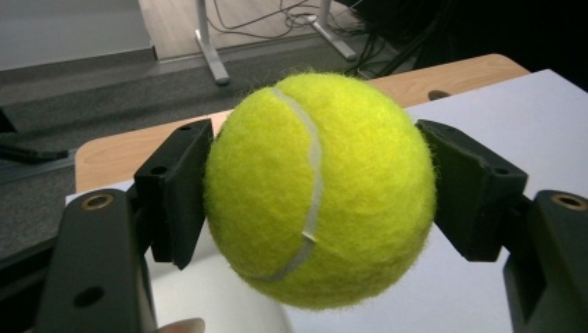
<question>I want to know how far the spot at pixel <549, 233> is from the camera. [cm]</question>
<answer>About 6.2 cm.</answer>
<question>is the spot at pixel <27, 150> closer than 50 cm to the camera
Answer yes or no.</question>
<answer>No.</answer>
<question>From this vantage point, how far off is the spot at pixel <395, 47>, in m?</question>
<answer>About 1.945 m.</answer>
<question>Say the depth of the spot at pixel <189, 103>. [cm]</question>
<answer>About 145.1 cm.</answer>
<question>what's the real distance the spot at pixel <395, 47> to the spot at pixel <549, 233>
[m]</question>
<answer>About 2.129 m.</answer>
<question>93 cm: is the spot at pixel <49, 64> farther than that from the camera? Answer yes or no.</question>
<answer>Yes.</answer>
